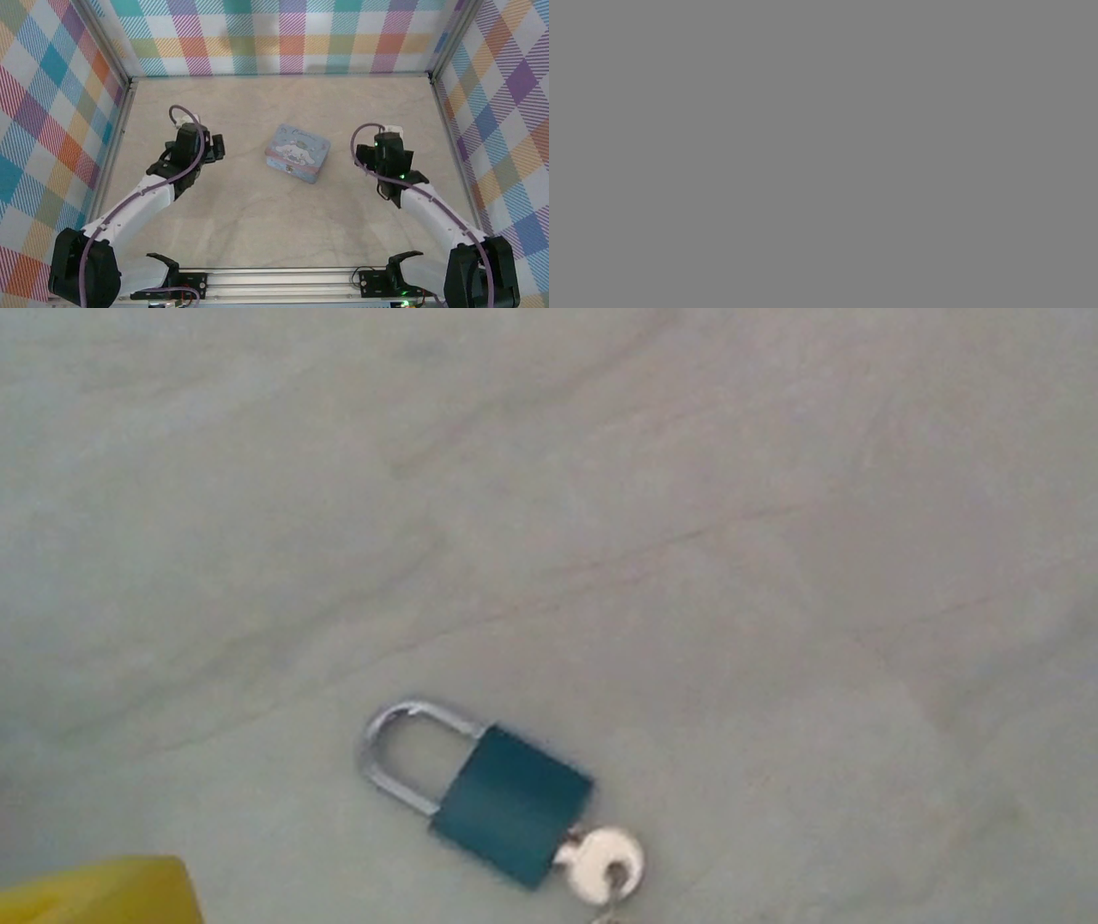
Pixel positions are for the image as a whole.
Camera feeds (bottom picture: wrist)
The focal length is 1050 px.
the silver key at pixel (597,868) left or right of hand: left
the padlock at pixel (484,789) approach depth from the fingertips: 9.1 centimetres
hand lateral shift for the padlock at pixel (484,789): left: 4.5 centimetres
